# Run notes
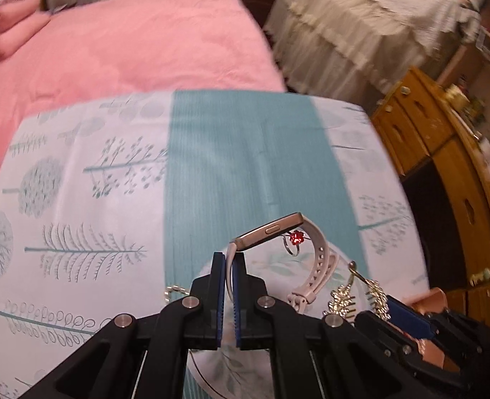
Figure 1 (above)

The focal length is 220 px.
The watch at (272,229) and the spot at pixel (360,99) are 109.2 cm apart.
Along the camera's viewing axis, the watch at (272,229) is 11.6 cm out.
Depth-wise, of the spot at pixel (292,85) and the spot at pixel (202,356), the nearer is the spot at pixel (202,356).
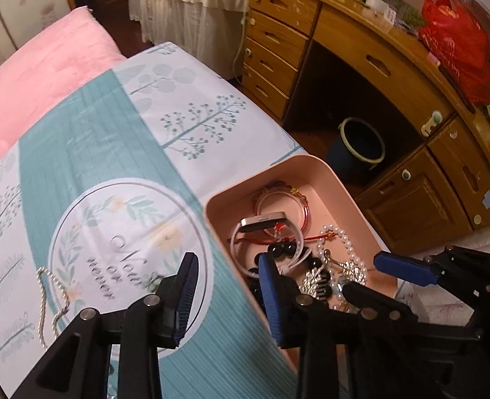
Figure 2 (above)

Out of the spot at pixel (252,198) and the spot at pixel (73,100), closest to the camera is the spot at pixel (252,198).
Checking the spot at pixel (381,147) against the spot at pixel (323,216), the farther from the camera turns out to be the spot at pixel (381,147).
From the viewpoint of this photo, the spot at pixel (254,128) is 27.0 cm away.
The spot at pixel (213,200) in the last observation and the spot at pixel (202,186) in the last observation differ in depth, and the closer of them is the spot at pixel (213,200) in the last observation.
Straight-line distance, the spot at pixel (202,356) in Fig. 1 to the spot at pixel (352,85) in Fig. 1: 111.5 cm.
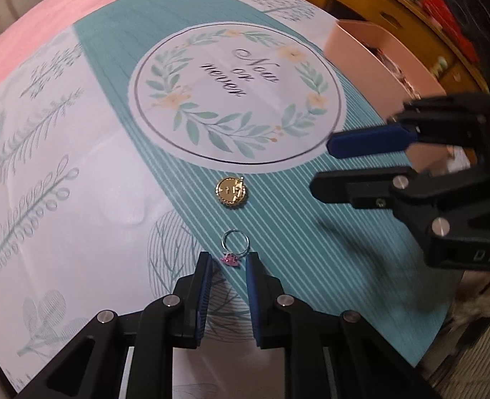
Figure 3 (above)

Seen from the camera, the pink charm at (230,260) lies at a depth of 13.4 cm.
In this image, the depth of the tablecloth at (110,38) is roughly 18.0 cm.
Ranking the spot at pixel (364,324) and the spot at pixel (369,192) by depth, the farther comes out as the spot at pixel (369,192).
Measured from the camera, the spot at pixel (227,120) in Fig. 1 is 28.3 cm away.
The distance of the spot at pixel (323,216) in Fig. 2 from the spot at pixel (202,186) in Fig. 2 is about 13.8 cm.
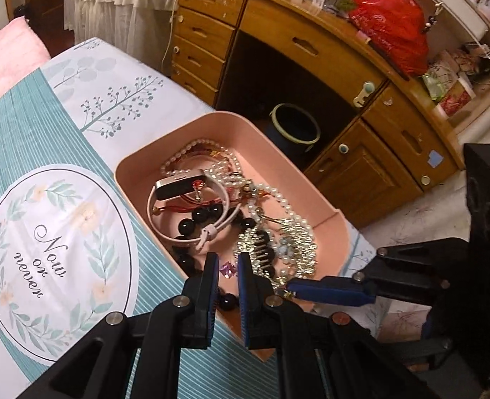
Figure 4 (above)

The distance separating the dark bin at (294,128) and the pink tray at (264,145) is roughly 87.4 cm.
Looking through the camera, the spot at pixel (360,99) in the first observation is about 90.0 cm away.
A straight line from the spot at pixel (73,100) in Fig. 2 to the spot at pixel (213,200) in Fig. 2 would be 33.5 cm long.
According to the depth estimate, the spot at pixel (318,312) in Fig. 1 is 19.7 cm from the camera.
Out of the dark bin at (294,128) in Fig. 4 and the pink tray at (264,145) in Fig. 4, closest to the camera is the pink tray.
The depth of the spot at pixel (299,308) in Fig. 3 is 7.7 cm.
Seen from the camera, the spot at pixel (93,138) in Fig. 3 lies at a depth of 14.4 cm.
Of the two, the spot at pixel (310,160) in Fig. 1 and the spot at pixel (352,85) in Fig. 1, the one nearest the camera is the spot at pixel (310,160) in Fig. 1.
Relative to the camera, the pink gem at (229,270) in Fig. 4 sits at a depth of 18.1 cm.
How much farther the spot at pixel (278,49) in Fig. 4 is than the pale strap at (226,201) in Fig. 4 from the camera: 40.8 cm.
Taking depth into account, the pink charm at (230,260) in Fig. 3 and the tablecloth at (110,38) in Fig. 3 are 29.0 cm apart.
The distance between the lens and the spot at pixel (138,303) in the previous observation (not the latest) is 11.9 cm.
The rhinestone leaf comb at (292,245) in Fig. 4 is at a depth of 18.8 cm.
